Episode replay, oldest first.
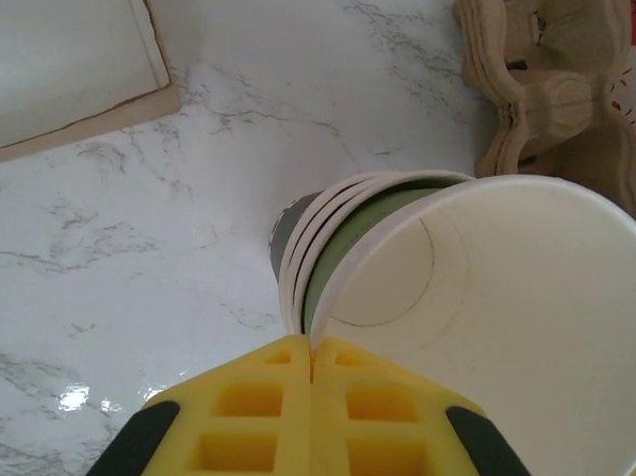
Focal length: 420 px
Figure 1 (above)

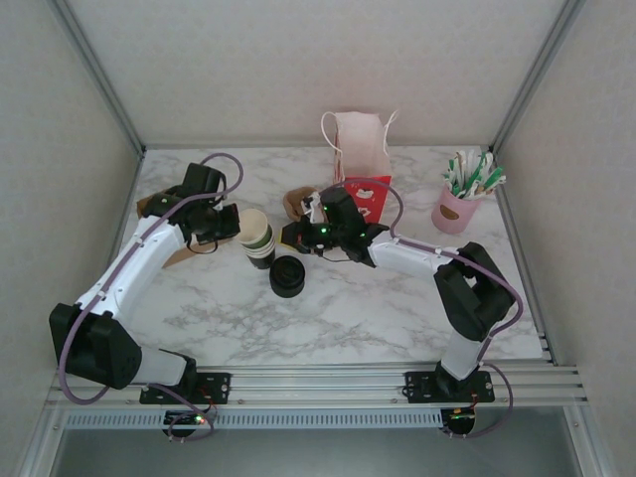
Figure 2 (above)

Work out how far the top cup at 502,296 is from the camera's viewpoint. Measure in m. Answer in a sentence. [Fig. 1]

The z-distance from the camera to the top cup at 502,296 is 0.138 metres.

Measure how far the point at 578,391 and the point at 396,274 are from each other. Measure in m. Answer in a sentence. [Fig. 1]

The actual distance between the point at 578,391 and the point at 396,274 is close to 0.067 metres.

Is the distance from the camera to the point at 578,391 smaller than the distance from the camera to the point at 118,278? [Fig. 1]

Yes

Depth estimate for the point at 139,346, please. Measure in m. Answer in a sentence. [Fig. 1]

The photo places the point at 139,346 at a depth of 0.248 metres.

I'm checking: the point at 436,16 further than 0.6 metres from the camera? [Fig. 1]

No

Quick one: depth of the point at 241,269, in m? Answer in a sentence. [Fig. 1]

From the lens, the point at 241,269 is about 0.260 metres away.

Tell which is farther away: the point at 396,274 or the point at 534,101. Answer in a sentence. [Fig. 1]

Of the point at 396,274 and the point at 534,101, the more distant from the viewpoint is the point at 534,101.

